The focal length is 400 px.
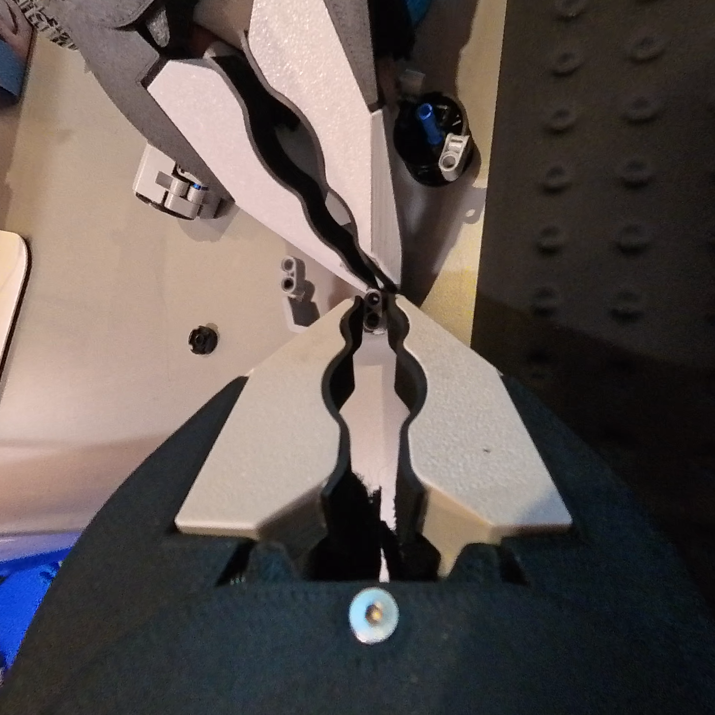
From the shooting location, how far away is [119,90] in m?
0.13

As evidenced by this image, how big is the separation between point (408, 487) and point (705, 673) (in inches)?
1.72

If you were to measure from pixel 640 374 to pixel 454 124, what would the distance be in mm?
113

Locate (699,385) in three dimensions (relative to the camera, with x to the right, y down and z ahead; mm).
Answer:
(100, 8, 110)

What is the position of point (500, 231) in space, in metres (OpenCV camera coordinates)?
(0.054, -0.047, 0.141)

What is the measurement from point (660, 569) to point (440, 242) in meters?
0.14

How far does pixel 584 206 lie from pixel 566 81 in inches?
1.85

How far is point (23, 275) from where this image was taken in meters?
0.31

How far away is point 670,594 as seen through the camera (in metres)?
0.05

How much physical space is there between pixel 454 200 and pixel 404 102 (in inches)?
1.70

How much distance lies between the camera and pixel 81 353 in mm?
272

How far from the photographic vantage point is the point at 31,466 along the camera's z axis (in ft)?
0.93

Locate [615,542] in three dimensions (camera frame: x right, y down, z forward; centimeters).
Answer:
(4.0, 2.8, 6.0)

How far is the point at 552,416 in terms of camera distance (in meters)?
0.08

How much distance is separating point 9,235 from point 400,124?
332mm

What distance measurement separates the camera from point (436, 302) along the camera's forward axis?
0.17 m

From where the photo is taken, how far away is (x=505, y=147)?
0.14 meters

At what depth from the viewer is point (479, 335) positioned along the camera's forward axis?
0.15 meters
